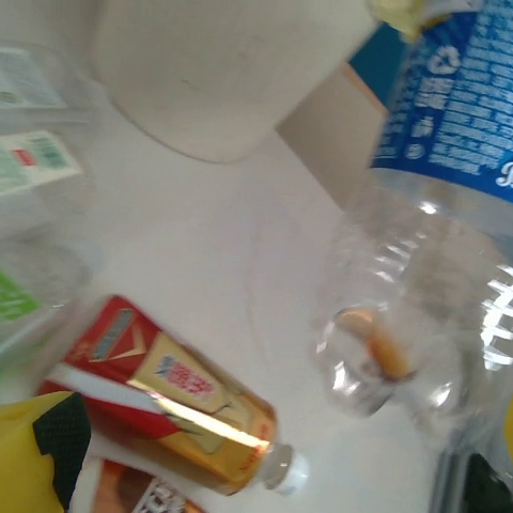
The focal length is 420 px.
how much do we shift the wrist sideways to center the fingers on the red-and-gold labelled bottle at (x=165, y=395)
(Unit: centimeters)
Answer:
7.2 centimeters left
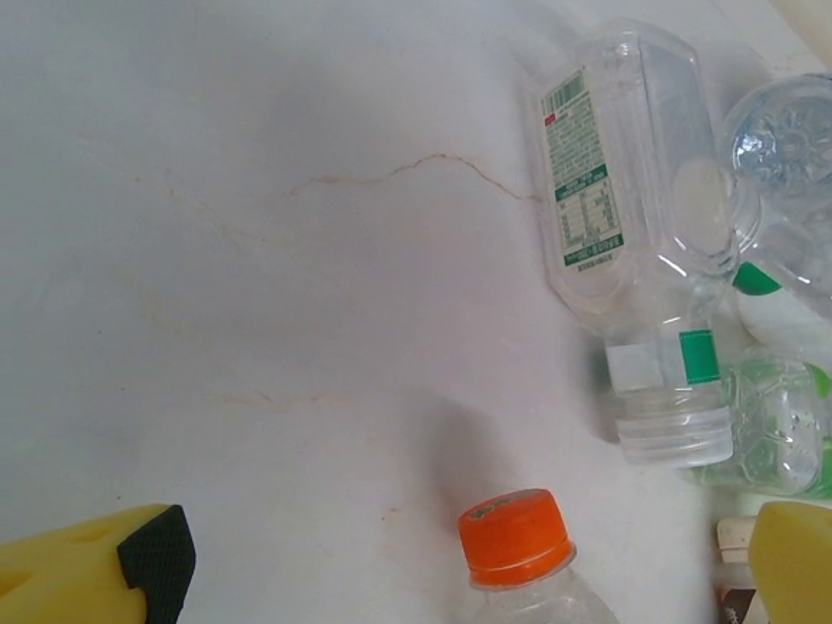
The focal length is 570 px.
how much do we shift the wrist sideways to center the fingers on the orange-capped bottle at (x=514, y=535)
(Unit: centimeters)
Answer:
1.3 centimeters right
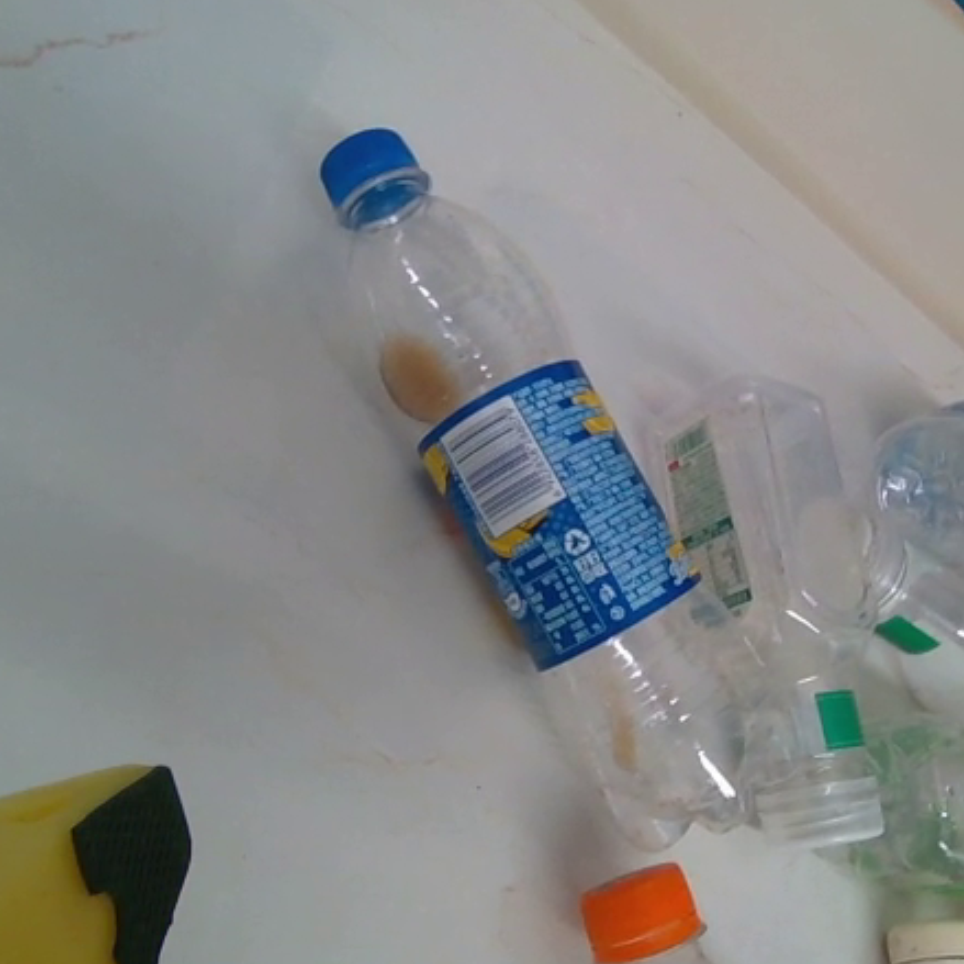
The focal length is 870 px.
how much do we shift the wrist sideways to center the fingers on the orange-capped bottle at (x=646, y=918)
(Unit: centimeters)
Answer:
1.1 centimeters right
